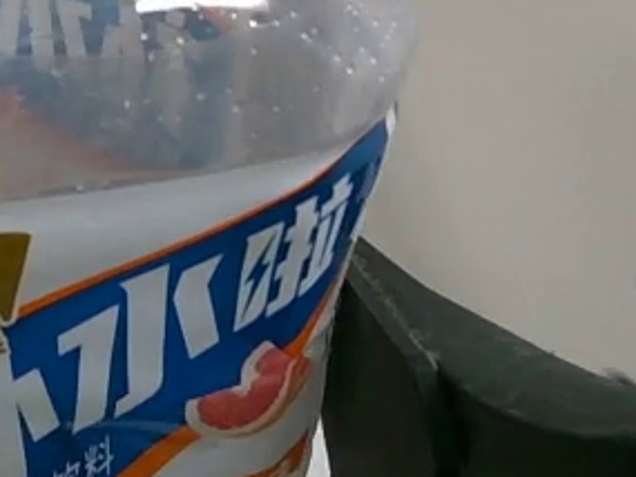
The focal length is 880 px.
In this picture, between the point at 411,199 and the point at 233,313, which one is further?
the point at 411,199

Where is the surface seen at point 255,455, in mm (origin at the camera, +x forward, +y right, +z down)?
(107, -8, 26)

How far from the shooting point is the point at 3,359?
83 mm

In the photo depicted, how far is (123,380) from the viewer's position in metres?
0.090

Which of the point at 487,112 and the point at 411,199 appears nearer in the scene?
the point at 487,112

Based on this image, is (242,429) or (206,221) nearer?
(206,221)

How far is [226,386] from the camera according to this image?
0.097m

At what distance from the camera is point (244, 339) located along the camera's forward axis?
0.094 metres

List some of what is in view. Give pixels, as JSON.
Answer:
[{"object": "clear bottle", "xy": [92, 261]}]

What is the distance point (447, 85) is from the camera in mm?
859

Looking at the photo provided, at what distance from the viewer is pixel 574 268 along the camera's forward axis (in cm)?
83.1

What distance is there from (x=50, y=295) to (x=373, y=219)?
0.876m

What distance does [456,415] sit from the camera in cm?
8.1

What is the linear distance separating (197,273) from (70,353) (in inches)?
0.58

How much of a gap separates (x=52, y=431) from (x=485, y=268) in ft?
2.676

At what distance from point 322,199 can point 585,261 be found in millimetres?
767

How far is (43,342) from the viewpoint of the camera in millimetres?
83

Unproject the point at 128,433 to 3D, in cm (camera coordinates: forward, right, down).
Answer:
(9.5, -2.0, 2.1)
